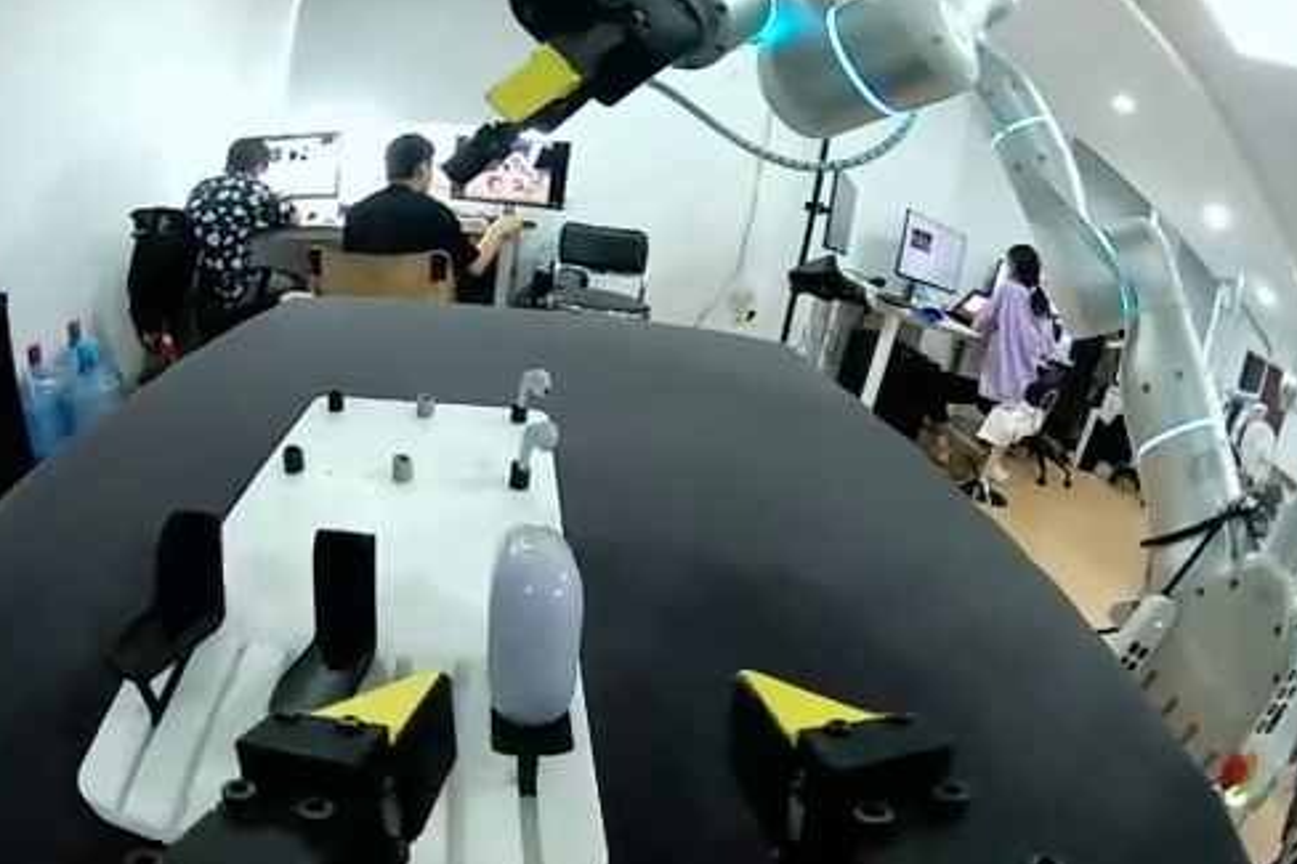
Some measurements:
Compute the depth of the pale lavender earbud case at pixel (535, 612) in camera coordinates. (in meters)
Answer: Its depth is about 0.13 meters.
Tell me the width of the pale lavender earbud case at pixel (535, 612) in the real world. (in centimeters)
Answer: Somewhere near 2 centimeters.
